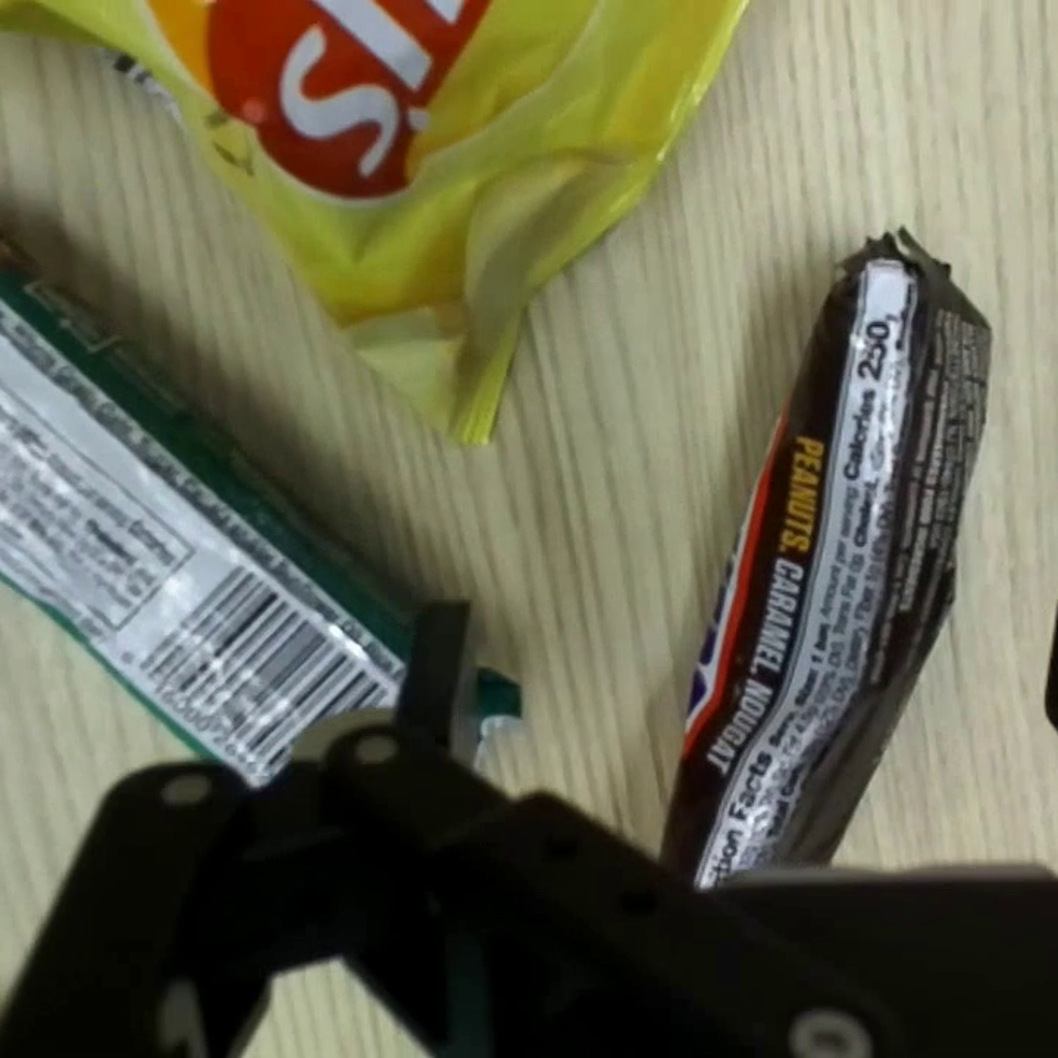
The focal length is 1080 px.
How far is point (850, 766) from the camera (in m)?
0.177
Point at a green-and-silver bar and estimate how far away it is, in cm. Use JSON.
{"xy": [110, 515], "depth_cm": 16.4}
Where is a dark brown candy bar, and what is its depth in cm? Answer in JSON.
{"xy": [833, 572], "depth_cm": 16.5}
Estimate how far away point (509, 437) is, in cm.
18.7
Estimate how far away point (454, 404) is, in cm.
17.7
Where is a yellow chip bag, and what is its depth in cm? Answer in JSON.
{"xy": [495, 162], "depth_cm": 14.4}
